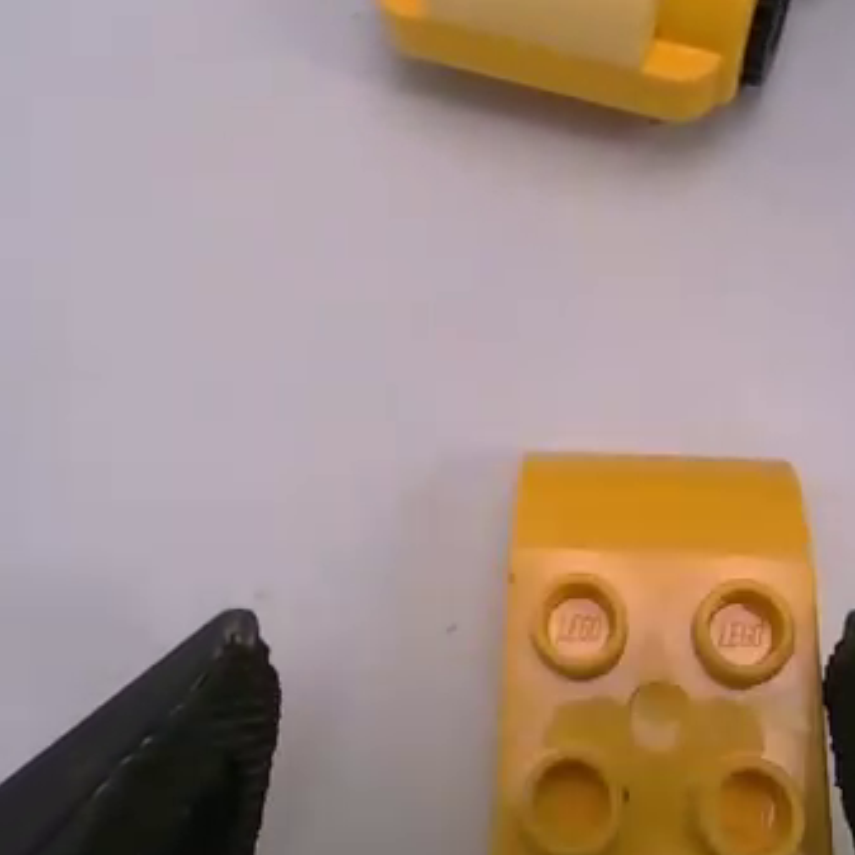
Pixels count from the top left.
[request] What three-part shift, in the hand's frame, reaches the curved block located at (658,714)?
[reply] right 1.1 cm, down 0.3 cm, back 0.3 cm
